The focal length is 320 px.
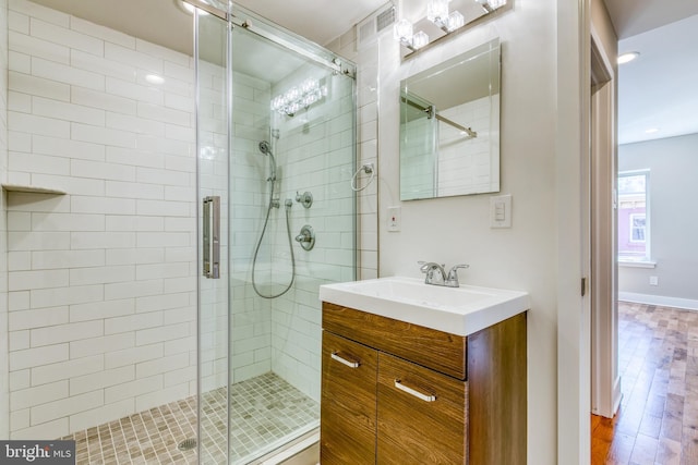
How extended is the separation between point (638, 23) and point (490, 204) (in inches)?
66.1

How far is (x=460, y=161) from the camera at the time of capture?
1480mm

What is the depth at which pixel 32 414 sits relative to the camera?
1.77 meters

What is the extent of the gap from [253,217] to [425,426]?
1.26 meters

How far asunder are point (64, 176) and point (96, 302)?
0.78m

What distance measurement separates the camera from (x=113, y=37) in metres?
2.04

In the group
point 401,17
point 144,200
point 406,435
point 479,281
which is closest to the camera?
point 406,435

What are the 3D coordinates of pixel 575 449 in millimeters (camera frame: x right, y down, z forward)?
(821, 787, 1152)

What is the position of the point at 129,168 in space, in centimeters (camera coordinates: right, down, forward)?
(-146, -43, 211)

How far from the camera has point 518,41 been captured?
1.32 m

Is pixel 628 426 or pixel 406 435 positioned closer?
pixel 406 435

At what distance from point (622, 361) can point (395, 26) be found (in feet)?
10.7

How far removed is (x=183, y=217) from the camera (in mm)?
2338

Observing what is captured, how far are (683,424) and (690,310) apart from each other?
3.69 m

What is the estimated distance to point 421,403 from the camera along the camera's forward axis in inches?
40.0

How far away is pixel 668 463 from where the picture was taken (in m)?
1.54

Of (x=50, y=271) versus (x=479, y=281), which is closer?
(x=479, y=281)

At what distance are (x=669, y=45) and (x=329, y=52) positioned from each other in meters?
2.45

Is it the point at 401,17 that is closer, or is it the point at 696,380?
the point at 401,17

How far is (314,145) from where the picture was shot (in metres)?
2.03

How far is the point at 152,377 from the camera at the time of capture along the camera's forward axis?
2.17 metres

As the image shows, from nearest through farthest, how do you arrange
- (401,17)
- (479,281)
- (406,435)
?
(406,435)
(479,281)
(401,17)

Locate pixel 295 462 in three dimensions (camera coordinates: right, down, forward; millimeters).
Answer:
(-257, 1096, 1514)
